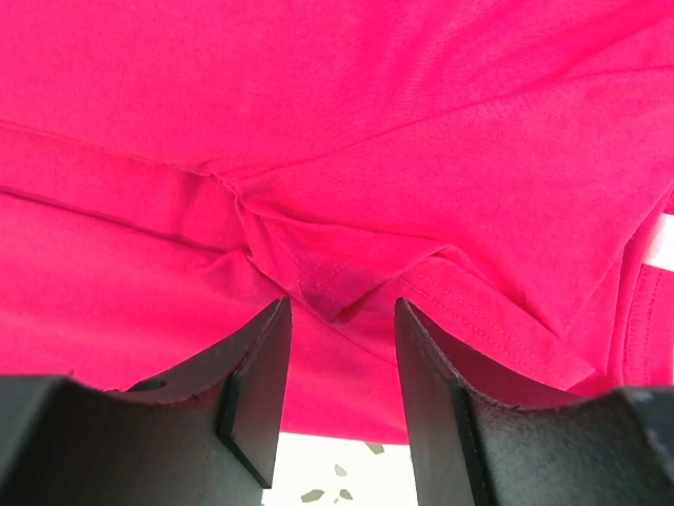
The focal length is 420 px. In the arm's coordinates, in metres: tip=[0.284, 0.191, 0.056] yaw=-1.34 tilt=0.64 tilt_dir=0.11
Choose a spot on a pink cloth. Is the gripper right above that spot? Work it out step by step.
Pink cloth: at (212, 160)
Where the gripper would land: (335, 282)
Offset right in the picture ≈ -0.049 m
Offset up in the picture ≈ 0.051 m
Picture right, in the arm's axes = (cos(yaw), sin(yaw)) = (cos(-1.34), sin(-1.34)) = (0.229, -0.973)
Picture up, in the arm's axes = (-sin(yaw), cos(yaw)) = (0.973, 0.229)
Move = offset right × picture right + offset up × picture up = -0.049 × (0.229, -0.973) + 0.051 × (0.973, 0.229) = (0.038, 0.059) m
Goal = tip + move = (0.284, 0.191) + (0.038, 0.059) = (0.322, 0.250) m
Distance to move = √(0.038² + 0.059²) = 0.070 m
Lined up (within 0.02 m)? 0.070 ≥ 0.02, so no
